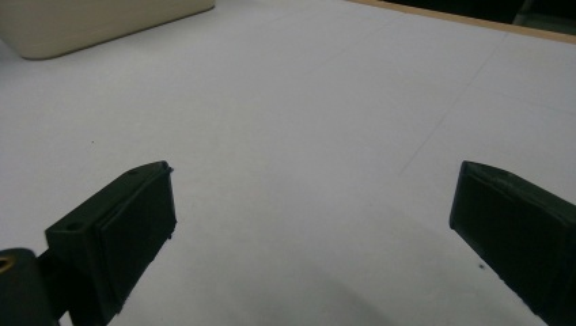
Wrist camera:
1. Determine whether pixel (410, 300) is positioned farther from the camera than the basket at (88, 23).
no
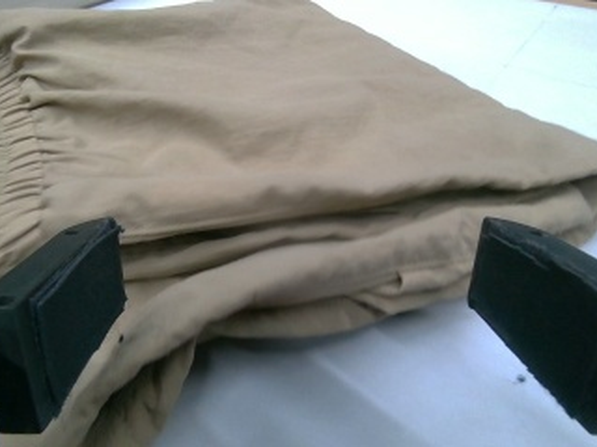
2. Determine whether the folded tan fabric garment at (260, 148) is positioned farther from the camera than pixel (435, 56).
no
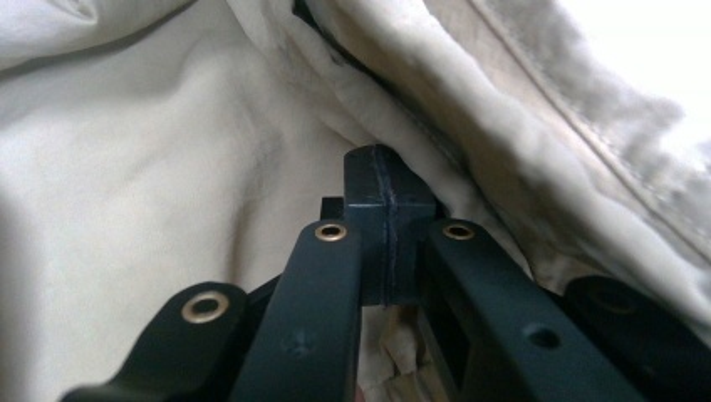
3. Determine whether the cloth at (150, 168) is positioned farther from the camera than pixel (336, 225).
yes
